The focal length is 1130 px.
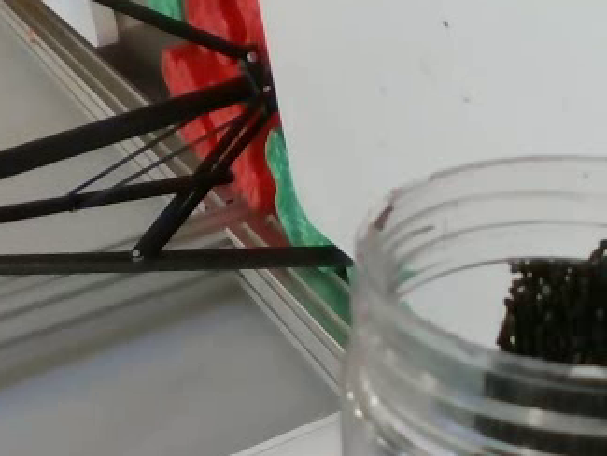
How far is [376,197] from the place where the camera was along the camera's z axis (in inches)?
26.75

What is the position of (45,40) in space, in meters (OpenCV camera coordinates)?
(-0.423, -0.307, 1.889)

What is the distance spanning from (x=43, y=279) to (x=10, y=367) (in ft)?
0.290

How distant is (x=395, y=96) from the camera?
23.96 inches

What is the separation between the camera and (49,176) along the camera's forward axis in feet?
4.671

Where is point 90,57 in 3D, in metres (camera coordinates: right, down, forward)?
(-0.329, -0.263, 1.777)

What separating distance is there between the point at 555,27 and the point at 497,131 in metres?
0.077

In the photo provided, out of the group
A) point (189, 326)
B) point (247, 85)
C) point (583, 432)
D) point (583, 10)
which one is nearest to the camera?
point (583, 432)

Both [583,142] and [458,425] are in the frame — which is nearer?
[458,425]

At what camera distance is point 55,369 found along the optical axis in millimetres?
1063

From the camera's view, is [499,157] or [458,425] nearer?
[458,425]

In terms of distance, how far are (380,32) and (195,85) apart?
58.3 cm

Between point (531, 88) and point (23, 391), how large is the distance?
2.258ft

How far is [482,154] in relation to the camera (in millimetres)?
541

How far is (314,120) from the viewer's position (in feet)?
2.404

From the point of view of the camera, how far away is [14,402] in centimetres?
102.0

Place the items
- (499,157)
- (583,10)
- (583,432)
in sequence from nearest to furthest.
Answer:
(583,432) < (583,10) < (499,157)

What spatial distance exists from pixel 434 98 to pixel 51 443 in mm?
540

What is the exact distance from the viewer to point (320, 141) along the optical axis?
2.405ft

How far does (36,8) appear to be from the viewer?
2088mm

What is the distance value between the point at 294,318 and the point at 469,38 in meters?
0.499

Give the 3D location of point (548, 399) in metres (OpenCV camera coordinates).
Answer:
(0.027, 0.019, 0.123)

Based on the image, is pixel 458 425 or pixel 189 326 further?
pixel 189 326
